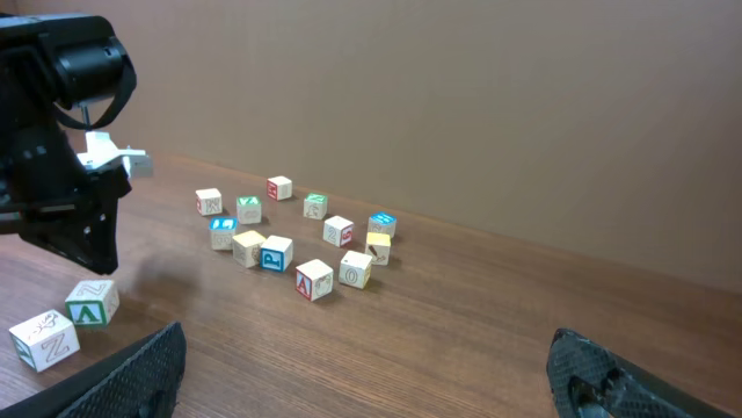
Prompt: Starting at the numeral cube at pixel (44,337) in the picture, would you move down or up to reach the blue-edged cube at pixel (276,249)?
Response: up

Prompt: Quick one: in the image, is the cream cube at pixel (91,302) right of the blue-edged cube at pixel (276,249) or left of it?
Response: left

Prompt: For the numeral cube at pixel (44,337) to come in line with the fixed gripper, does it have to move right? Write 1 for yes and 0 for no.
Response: 1

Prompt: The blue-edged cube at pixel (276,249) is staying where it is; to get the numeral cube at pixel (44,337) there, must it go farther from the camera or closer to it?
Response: farther

